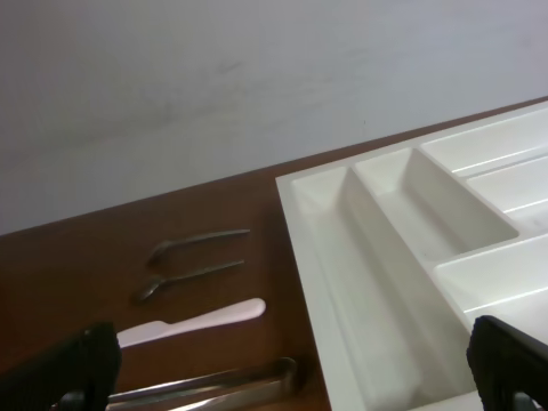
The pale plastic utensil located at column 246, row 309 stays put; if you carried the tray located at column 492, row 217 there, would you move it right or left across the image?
left
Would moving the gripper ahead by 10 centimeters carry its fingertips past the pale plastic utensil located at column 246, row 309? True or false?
false
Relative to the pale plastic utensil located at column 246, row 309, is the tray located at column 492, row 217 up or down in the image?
up
